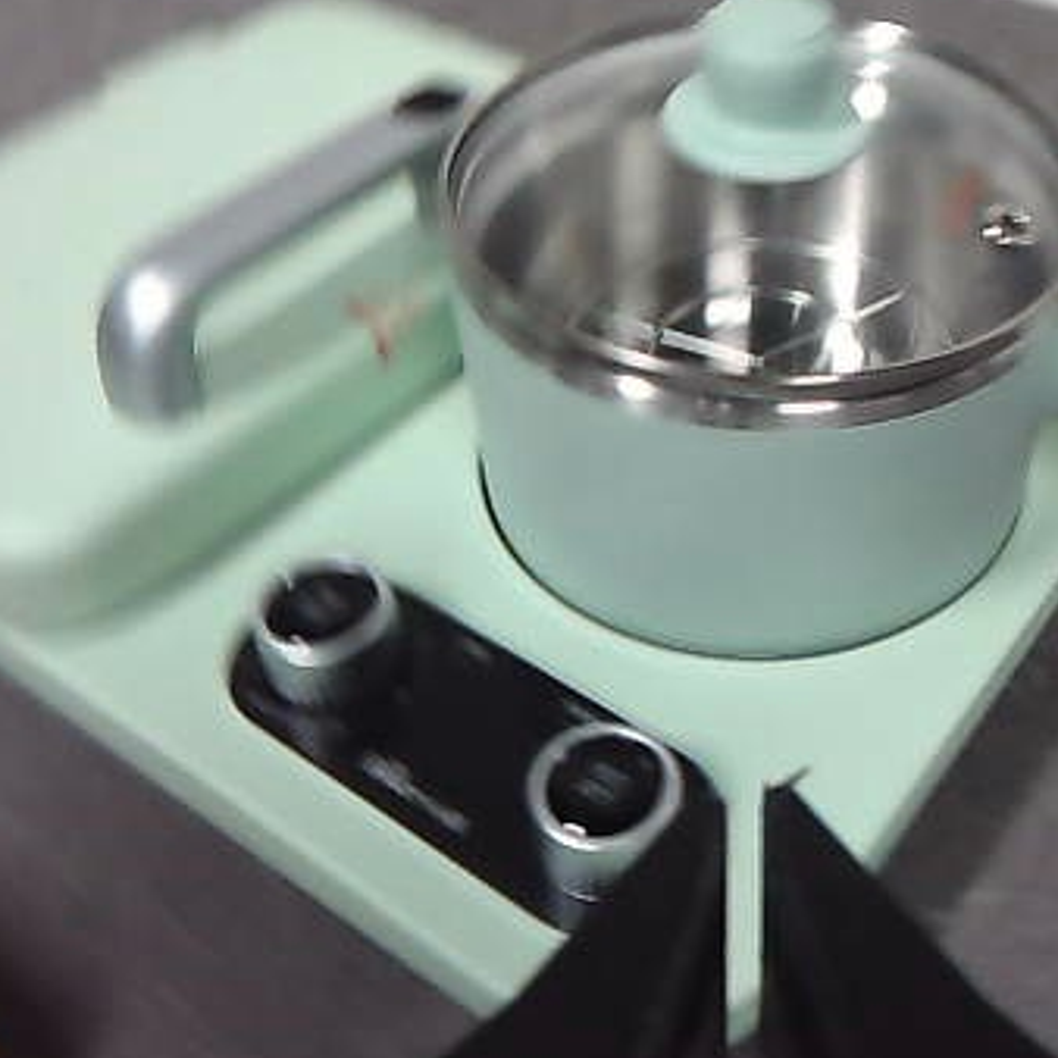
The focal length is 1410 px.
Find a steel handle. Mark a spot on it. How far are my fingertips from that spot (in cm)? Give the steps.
Where the fingertips would meet: at (750, 837), depth ≈ 12.3 cm
Steel handle: at (145, 330), depth ≈ 34.3 cm
Forward = object depth - fingertip depth = 34.3 - 12.3 = 22.0 cm
Right of the fingertips ≈ -14.4 cm
Down from the fingertips ≈ -7.0 cm
Total distance = √(forward² + right² + down²) = √(22.0² + (-14.4)² + (-7.0)²) = 27.2 cm
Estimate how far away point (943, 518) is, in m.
0.338
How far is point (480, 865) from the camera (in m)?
0.310
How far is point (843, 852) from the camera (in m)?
0.108
